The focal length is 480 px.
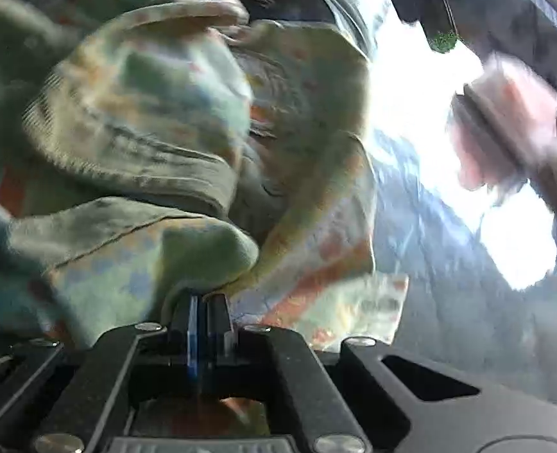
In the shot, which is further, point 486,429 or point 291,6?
point 291,6

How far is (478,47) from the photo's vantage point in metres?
1.687

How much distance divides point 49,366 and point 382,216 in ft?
0.812

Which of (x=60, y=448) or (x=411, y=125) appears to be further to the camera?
(x=411, y=125)

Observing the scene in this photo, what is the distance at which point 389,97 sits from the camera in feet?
1.331

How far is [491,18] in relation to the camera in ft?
5.398

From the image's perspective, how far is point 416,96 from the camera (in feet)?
1.443

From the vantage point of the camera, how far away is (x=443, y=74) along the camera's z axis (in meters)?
0.526

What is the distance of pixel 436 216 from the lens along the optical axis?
332 millimetres

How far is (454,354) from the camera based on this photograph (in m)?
0.264

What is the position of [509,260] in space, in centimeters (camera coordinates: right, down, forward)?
(19.2, 3.0, 36.0)

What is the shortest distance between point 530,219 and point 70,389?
460 mm

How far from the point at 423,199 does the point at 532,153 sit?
0.747ft

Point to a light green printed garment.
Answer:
[128, 145]

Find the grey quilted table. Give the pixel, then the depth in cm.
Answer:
[441, 325], 27.2 cm

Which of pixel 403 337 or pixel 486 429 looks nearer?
pixel 486 429

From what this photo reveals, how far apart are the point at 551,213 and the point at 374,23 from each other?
29.3 cm

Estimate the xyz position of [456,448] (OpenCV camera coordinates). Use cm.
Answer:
(2.6, 3.1, 6.0)

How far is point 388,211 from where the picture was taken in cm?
30.5
